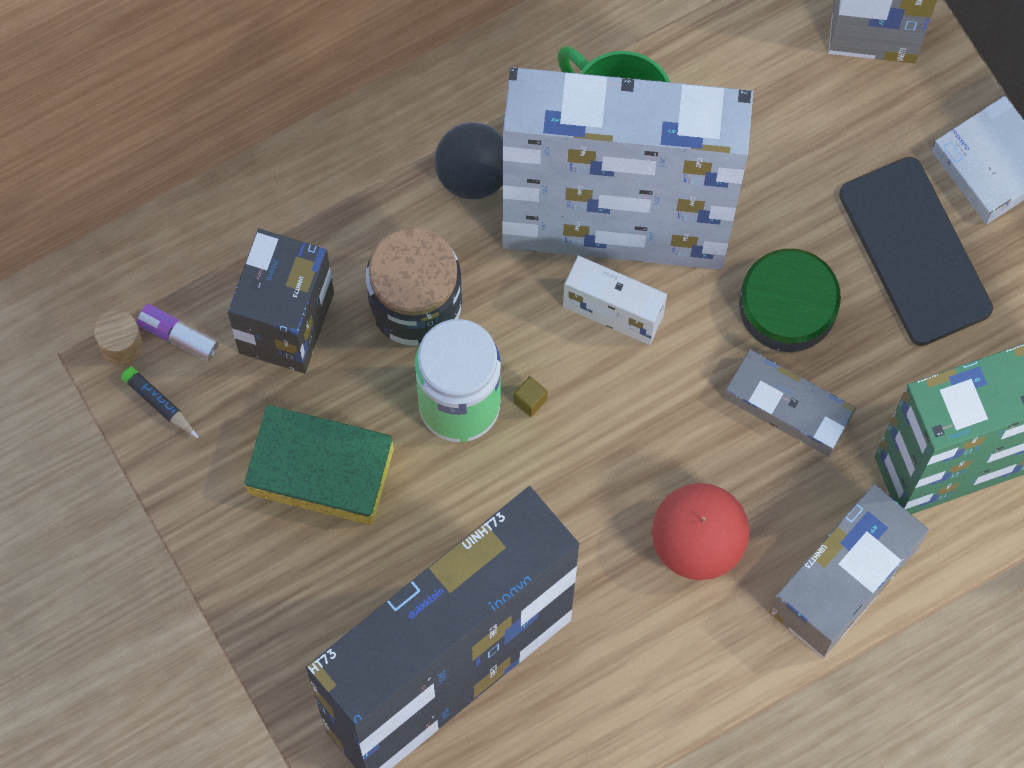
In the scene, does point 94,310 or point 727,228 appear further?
point 94,310

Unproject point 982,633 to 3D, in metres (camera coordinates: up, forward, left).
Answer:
(-0.271, 3.446, -0.510)

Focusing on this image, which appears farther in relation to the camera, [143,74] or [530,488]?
[143,74]

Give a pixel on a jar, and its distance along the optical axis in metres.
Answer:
(458,380), 2.570 metres

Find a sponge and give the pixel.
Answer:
(319, 464)

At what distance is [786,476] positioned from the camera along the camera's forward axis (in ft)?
8.86

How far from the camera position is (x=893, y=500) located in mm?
2621

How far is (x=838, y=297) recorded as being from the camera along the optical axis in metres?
2.71

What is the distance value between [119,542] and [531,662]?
0.93 m

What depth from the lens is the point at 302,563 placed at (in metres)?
2.68

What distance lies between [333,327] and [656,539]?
341 mm

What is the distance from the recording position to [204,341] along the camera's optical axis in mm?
2710

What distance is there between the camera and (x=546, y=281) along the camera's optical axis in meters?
2.75

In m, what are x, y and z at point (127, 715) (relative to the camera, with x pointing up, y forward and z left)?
(-0.357, 3.418, 0.414)

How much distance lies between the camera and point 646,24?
3.64 meters

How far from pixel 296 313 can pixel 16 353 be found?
99.0cm

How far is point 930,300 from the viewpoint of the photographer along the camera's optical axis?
2.74m

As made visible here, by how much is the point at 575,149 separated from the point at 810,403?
343mm

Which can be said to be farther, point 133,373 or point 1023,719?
point 1023,719
